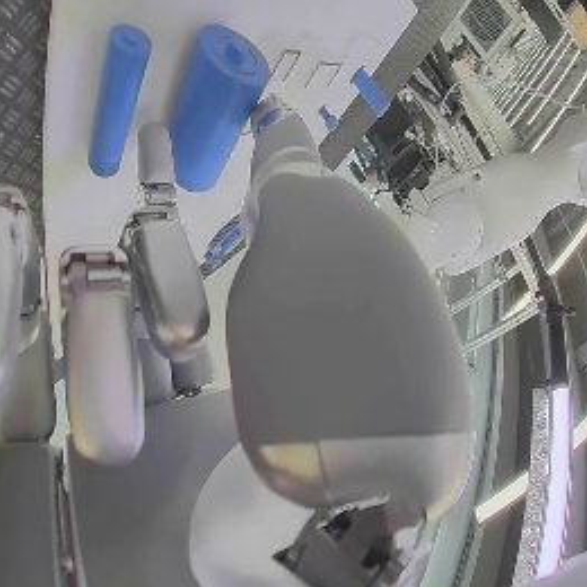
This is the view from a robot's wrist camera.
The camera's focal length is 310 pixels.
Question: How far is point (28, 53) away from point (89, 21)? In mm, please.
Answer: 21 millimetres

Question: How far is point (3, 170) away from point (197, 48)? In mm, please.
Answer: 88 millimetres

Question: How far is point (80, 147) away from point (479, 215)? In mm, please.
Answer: 443 millimetres

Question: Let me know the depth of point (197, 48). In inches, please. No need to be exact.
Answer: 4 inches

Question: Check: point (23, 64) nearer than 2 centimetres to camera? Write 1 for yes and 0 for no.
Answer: 0

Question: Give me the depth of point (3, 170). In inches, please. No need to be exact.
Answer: 3 inches

